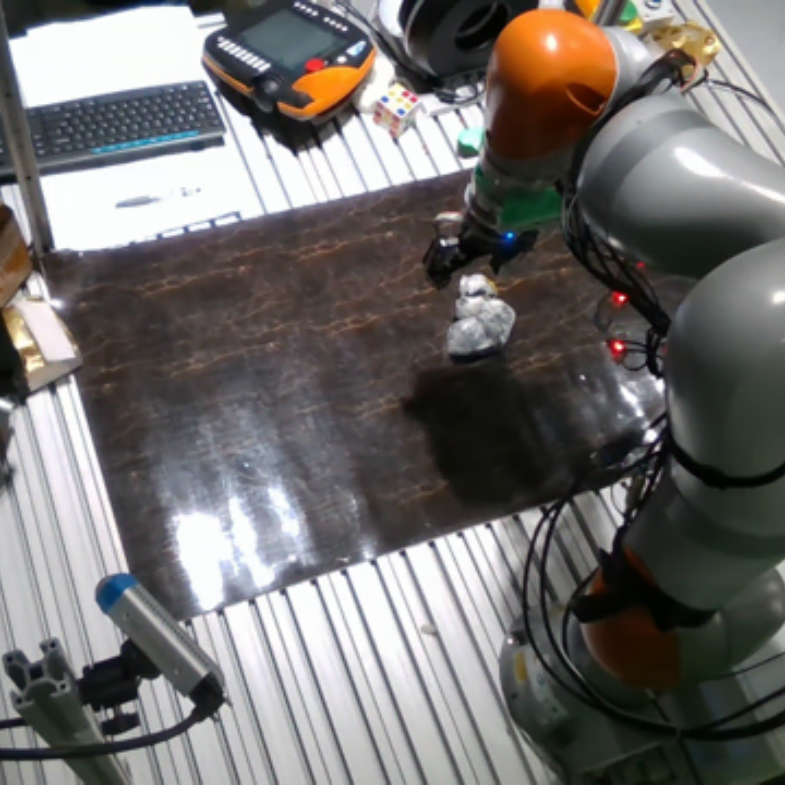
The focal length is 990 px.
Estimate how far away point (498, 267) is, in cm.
134.1
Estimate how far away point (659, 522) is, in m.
0.909
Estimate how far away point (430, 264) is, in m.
1.274
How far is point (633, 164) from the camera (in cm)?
84.6
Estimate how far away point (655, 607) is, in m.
0.919
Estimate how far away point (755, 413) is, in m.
0.724
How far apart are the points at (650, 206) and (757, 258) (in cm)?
12.2
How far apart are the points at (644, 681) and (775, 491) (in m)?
0.263
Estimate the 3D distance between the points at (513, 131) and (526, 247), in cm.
30.2
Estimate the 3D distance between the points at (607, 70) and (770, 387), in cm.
40.7
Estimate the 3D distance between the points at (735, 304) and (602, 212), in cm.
19.8
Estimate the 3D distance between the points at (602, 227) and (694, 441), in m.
0.216
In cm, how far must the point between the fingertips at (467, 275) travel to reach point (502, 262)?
4.9
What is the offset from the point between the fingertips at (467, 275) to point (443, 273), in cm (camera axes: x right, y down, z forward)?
-4.0, 0.4, -5.8
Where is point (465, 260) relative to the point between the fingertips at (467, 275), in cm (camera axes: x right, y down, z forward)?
-1.5, -1.0, -7.9
